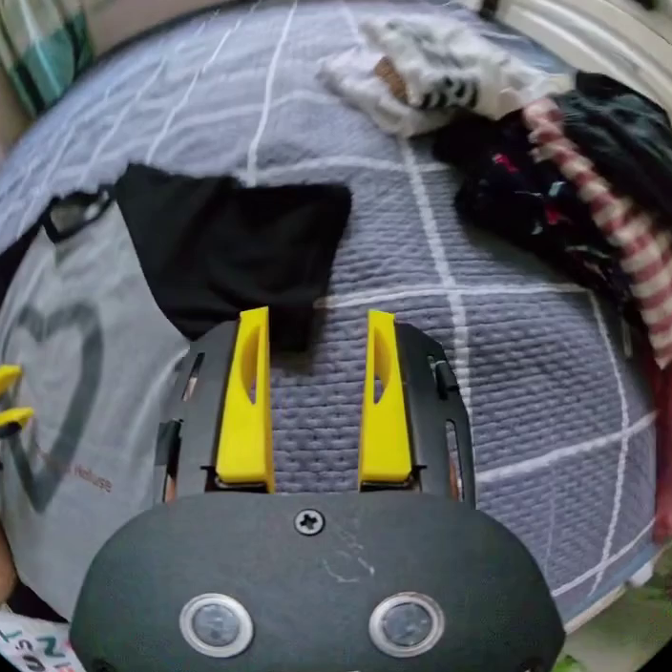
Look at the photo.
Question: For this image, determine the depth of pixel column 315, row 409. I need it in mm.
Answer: It's 207 mm away.

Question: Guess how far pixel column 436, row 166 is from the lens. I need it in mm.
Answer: Around 263 mm.

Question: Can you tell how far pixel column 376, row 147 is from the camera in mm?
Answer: It's about 270 mm away.

